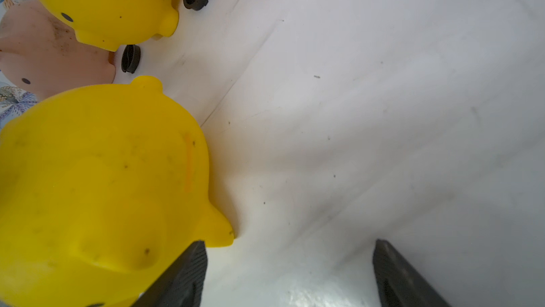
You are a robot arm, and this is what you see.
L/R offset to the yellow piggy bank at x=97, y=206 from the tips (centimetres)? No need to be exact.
Left by 8 cm.
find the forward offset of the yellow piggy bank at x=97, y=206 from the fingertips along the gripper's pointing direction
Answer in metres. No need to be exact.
~0.01 m.
